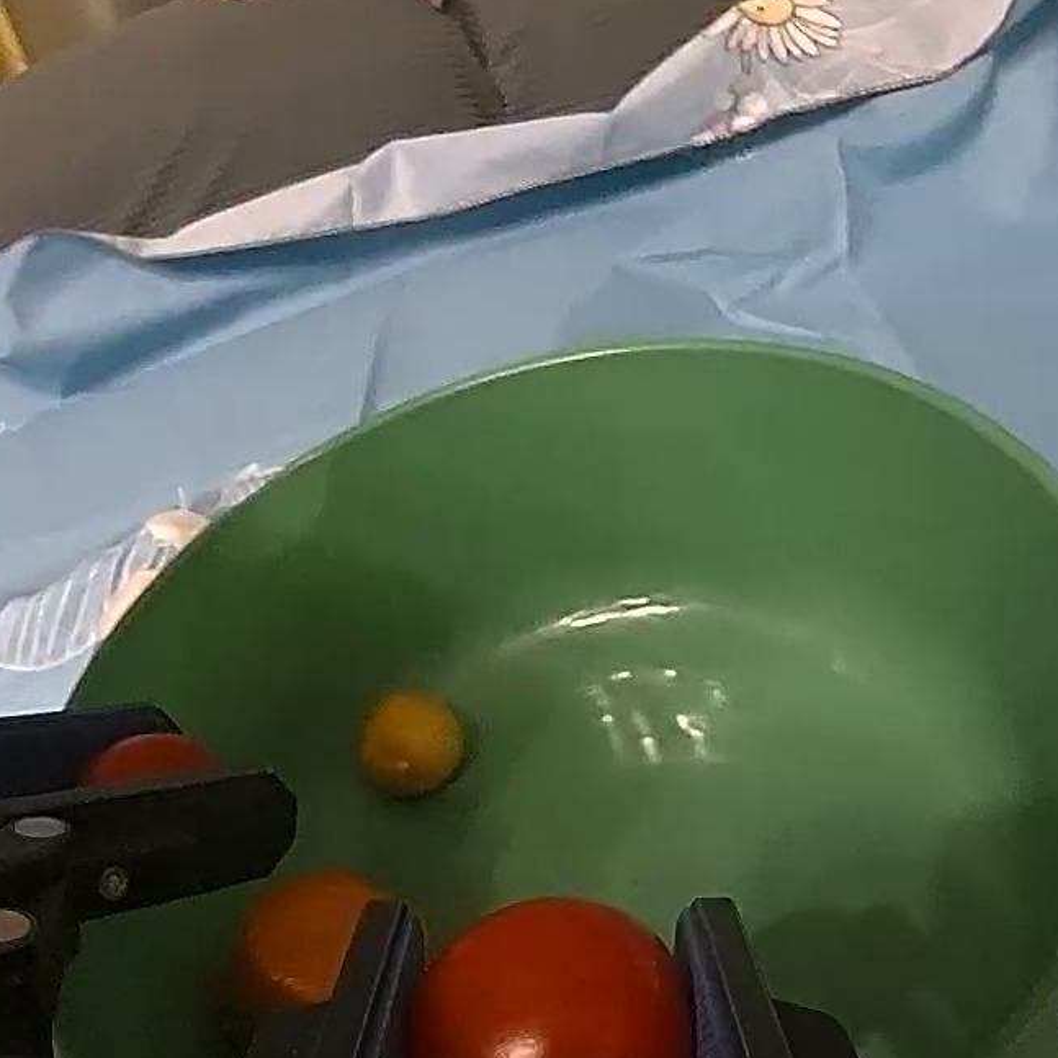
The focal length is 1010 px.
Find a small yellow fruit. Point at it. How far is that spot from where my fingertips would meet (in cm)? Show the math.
Where the fingertips would meet: pixel (562, 946), depth ≈ 12.9 cm
Small yellow fruit: pixel (409, 739), depth ≈ 24.5 cm
Ahead = object depth - fingertip depth = 24.5 - 12.9 = 11.6 cm
Right of the fingertips ≈ -3.7 cm
Down from the fingertips ≈ -1.9 cm
Distance = sqrt(ahead^2 + right^2 + down^2) = sqrt(11.6^2 + (-3.7)^2 + (-1.9)^2) = 12.3 cm
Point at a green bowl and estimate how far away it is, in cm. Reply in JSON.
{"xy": [772, 630], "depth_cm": 24.6}
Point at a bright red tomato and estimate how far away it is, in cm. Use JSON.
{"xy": [555, 1014], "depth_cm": 9.8}
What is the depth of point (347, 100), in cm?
50.6
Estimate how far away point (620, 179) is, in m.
0.493
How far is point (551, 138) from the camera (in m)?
0.467
